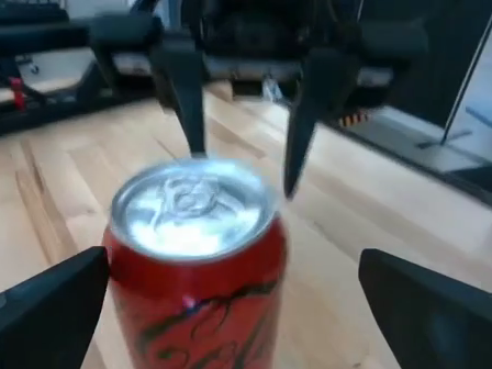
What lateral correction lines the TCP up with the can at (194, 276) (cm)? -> I'd say 1.2 centimeters to the left.
